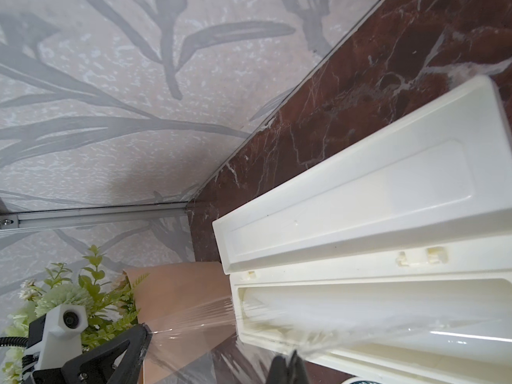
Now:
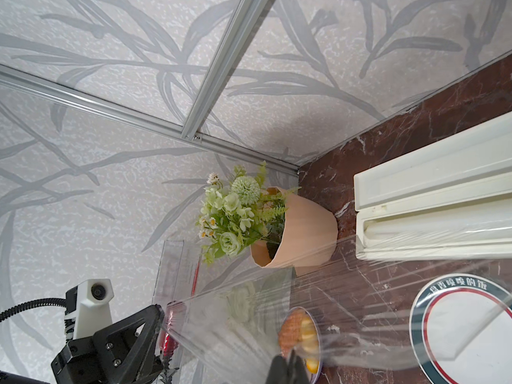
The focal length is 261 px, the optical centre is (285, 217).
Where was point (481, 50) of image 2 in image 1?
[323, 26]
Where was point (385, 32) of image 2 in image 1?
[159, 29]
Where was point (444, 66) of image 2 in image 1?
[285, 58]
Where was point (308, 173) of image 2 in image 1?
[195, 213]
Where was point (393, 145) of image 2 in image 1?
[263, 175]
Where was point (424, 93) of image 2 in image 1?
[279, 96]
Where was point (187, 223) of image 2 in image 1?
hidden
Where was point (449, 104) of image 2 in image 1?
[308, 111]
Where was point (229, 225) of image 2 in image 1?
hidden
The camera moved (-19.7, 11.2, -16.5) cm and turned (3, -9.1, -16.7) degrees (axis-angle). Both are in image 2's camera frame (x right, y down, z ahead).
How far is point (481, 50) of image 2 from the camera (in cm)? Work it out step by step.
Match in image 1: (323, 26)
Lens distortion: small, but non-square pixels can throw off triangulation
Depth by eye ≈ 44.6 cm
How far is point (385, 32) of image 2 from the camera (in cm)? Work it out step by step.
Match in image 1: (159, 29)
Lens distortion: small, but non-square pixels can throw off triangulation
Depth by eye ≈ 43.8 cm
